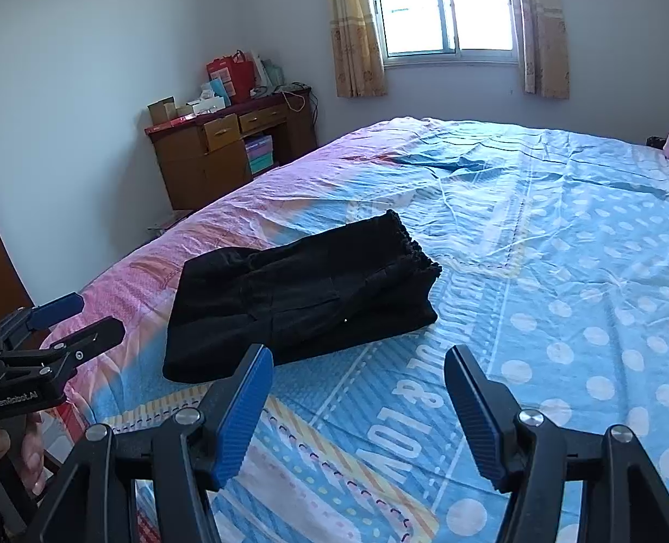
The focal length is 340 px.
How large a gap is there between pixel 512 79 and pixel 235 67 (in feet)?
6.392

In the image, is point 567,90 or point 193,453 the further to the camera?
point 567,90

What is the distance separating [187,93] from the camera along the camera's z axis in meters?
2.036

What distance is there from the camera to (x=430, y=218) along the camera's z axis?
0.543 m

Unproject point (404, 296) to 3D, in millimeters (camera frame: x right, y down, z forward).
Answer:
(72, 26, 340)

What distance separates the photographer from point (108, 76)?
1490 millimetres

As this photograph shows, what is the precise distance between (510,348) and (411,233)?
0.262m

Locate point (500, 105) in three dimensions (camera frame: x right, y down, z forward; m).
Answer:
(1.064, -1.080, 1.786)

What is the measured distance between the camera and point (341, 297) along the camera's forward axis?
0.354 m

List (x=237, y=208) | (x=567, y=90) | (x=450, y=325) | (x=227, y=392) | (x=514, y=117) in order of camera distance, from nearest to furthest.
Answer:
(x=227, y=392) → (x=450, y=325) → (x=237, y=208) → (x=567, y=90) → (x=514, y=117)

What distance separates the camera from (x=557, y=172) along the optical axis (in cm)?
65.8

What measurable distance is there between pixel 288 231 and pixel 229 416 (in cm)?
49.6

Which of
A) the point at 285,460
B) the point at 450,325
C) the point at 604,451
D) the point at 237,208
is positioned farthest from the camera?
the point at 237,208

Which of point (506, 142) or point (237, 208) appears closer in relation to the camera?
point (237, 208)

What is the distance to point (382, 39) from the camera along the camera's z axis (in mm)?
1946

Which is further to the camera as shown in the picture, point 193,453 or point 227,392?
point 227,392

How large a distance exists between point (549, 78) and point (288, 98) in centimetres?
177.6

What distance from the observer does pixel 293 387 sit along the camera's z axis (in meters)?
0.308

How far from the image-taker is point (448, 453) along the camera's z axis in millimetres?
223

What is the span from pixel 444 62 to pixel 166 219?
2.170 meters

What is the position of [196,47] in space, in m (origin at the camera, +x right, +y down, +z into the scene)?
(-1.081, -1.678, 1.960)

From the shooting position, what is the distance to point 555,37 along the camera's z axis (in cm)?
127.7

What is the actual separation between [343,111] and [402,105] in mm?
478
